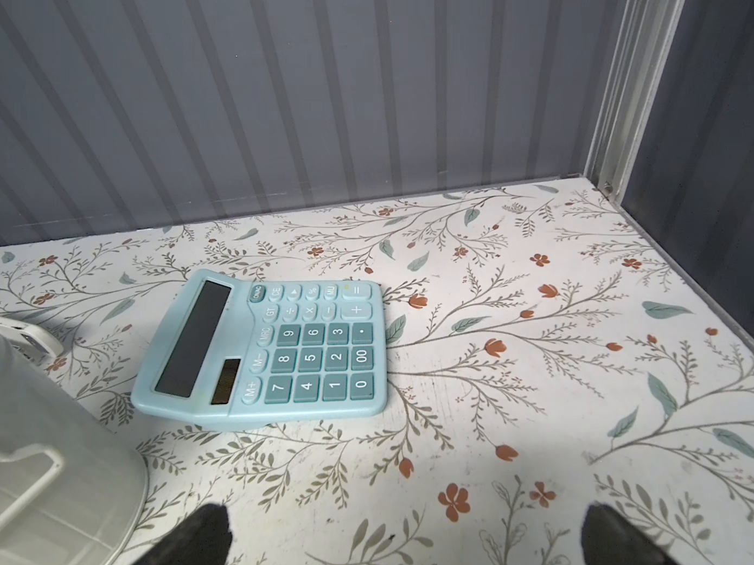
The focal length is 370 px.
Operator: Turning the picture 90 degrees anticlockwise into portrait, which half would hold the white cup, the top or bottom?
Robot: bottom
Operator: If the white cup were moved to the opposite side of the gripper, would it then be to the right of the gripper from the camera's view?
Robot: yes
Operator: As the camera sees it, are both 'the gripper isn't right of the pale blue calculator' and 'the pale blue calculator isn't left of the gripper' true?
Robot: no
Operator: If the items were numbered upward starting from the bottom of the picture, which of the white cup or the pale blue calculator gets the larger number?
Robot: the pale blue calculator
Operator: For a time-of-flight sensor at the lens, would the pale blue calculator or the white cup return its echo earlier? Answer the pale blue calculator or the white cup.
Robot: the white cup
